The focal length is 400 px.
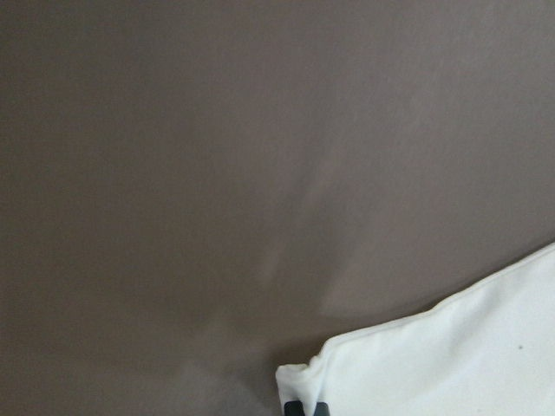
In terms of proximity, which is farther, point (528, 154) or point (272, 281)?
point (528, 154)

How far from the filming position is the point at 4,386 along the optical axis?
15.8cm

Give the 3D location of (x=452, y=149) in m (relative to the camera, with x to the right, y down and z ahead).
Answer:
(0.091, -0.032, 0.210)

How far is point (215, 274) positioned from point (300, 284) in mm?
40

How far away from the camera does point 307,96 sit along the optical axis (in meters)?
0.189

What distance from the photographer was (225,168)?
180 millimetres

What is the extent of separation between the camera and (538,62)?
0.225 m

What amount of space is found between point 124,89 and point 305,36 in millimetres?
85

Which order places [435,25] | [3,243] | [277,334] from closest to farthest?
[3,243], [277,334], [435,25]

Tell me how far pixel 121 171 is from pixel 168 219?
28mm

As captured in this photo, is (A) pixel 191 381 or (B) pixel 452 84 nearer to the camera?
(A) pixel 191 381

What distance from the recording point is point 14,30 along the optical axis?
16.0 centimetres

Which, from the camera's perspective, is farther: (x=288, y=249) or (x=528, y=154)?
(x=528, y=154)

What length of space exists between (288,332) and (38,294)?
0.350ft

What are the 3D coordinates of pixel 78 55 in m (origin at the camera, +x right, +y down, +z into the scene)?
(-0.082, -0.064, 0.166)

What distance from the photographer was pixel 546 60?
22.6cm

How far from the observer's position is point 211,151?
17.9 centimetres

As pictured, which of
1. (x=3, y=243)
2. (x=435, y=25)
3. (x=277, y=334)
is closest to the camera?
(x=3, y=243)

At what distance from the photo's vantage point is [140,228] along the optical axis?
6.75 inches

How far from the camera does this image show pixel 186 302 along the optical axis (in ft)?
0.578

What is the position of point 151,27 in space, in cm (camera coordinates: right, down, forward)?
(-5.4, -7.9, 17.3)

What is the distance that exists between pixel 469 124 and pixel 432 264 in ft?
0.252

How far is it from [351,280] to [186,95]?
0.115 meters
